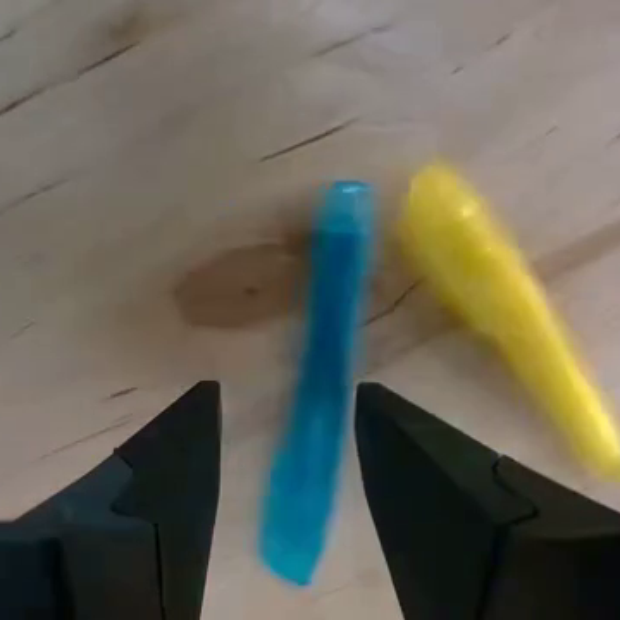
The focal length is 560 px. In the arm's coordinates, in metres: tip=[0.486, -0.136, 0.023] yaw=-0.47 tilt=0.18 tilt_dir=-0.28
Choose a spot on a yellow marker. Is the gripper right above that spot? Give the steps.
Yellow marker: pixel (510, 310)
Spot straight below the gripper: (288, 393)
Offset right in the picture ~ 0.045 m
Offset up in the picture ~ 0.018 m
Picture right, in the arm's axes = (cos(yaw), sin(yaw)) = (cos(-0.47), sin(-0.47)) = (0.892, -0.453)
Picture up, in the arm's axes = (-sin(yaw), cos(yaw)) = (0.453, 0.892)
Move = offset right * picture right + offset up * picture up = 0.045 * (0.892, -0.453) + 0.018 * (0.453, 0.892) = (0.048, -0.004) m
Target = tip + move = (0.486, -0.136) + (0.048, -0.004) = (0.534, -0.140) m
Length of the move = sqrt(0.048**2 + (-0.004)**2) = 0.048 m
Lined up (within 0.02 m)? 0.048 >= 0.02, so no
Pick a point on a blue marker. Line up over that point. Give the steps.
Blue marker: pixel (314, 379)
Spot straight below the gripper: (288, 393)
Offset right in the picture ~ 0.005 m
Offset up in the picture ~ 0.004 m
Picture right, in the arm's axes = (cos(yaw), sin(yaw)) = (cos(-0.47), sin(-0.47)) = (0.892, -0.453)
Picture up, in the arm's axes = (-sin(yaw), cos(yaw)) = (0.453, 0.892)
Move = offset right * picture right + offset up * picture up = 0.005 * (0.892, -0.453) + 0.004 * (0.453, 0.892) = (0.006, 0.001) m
Target = tip + move = (0.486, -0.136) + (0.006, 0.001) = (0.492, -0.135) m
Length of the move = sqrt(0.006**2 + 0.001**2) = 0.006 m
Lined up before moving (within 0.02 m)? 0.006 < 0.02, so yes
